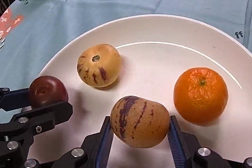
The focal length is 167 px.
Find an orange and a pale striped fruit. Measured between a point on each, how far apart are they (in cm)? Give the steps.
Orange: at (201, 96), depth ≈ 11.7 cm
Pale striped fruit: at (99, 66), depth ≈ 15.2 cm
Offset across the image ≈ 8.7 cm
Depth offset = 15.2 - 11.7 = 3.5 cm
Distance = √(offset across the image² + depth offset²) = √(8.7² + 3.5²) = 9.4 cm
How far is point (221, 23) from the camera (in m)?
0.205
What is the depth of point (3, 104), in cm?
11.3
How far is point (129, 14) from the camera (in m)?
0.241
